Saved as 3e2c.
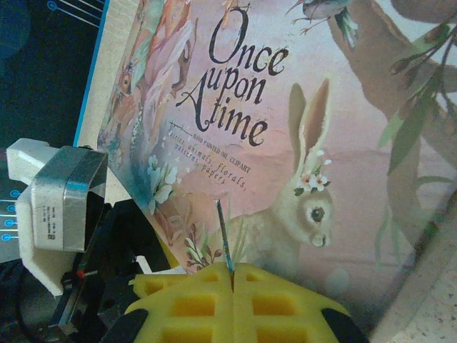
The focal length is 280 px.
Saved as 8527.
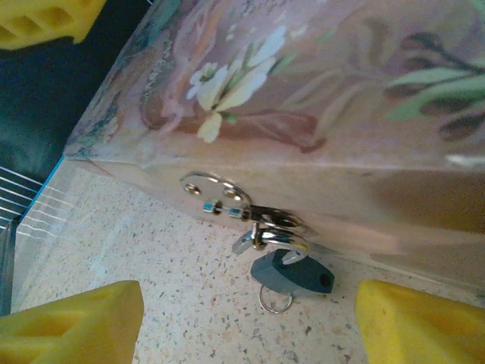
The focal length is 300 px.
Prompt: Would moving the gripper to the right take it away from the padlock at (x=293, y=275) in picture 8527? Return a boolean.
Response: False

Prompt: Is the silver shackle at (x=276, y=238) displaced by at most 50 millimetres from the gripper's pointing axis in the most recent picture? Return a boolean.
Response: True

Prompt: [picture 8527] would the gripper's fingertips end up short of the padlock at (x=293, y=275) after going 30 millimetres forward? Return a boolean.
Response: False

